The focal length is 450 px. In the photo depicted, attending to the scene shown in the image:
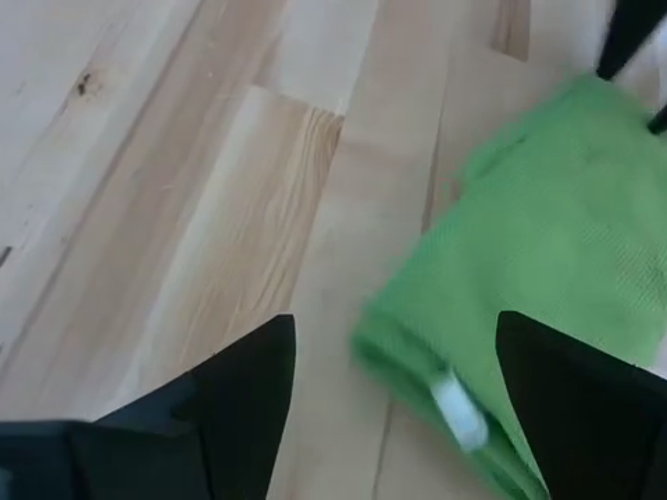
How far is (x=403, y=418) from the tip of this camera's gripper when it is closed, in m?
0.061

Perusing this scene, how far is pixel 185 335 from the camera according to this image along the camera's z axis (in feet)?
0.494

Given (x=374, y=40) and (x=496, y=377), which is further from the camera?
(x=374, y=40)

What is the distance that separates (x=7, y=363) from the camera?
0.137 metres

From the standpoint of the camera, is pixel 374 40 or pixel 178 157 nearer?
pixel 178 157

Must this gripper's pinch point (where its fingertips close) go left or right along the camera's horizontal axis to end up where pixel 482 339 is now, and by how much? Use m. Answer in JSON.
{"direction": "right", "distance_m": 0.039}

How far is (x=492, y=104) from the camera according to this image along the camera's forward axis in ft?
0.730

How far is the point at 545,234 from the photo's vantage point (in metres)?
0.185

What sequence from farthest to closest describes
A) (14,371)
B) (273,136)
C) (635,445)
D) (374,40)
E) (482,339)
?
(374,40) → (273,136) → (482,339) → (14,371) → (635,445)

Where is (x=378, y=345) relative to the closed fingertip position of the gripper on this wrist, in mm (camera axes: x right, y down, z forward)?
(1, 13, 46)

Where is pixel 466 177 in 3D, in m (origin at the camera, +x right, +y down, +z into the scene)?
(0.059, -0.032, 0.197)

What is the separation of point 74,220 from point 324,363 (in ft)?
0.325

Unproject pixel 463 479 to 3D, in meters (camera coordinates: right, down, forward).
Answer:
(0.045, 0.079, 0.151)

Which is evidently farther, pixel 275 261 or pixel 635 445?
pixel 275 261

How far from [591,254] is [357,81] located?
12.9 centimetres

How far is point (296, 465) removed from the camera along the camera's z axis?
0.142 metres

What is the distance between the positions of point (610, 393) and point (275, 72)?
0.594ft

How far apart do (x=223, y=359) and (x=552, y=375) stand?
0.059 m

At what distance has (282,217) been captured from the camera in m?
0.174

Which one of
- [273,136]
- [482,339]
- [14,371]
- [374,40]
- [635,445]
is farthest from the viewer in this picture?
[374,40]

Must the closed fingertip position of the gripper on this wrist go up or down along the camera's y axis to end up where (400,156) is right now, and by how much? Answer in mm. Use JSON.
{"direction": "up", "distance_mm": 61}

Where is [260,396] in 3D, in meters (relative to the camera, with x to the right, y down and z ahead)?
(-0.013, 0.026, 0.079)

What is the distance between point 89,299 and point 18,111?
78mm

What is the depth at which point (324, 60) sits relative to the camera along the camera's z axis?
0.686ft

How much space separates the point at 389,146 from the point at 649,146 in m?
0.137

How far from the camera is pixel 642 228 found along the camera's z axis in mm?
198

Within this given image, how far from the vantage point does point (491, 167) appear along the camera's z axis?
197mm
